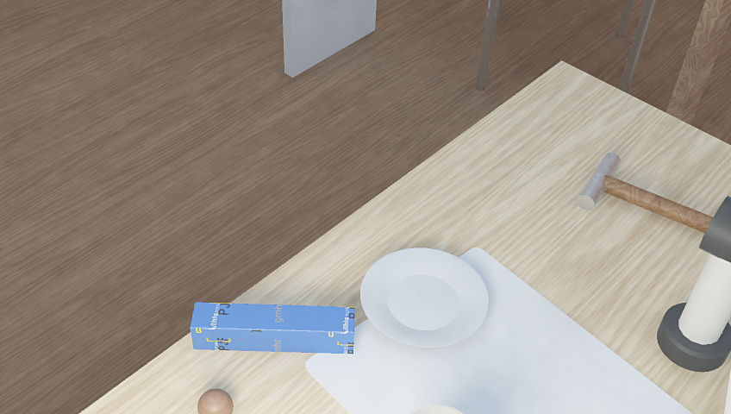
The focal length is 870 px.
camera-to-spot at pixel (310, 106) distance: 236.2 cm.
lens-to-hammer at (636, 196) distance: 125.0 cm.
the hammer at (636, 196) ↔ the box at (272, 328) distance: 56.6 cm.
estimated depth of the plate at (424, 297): 112.0 cm.
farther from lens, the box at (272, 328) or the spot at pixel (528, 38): The spot at pixel (528, 38).
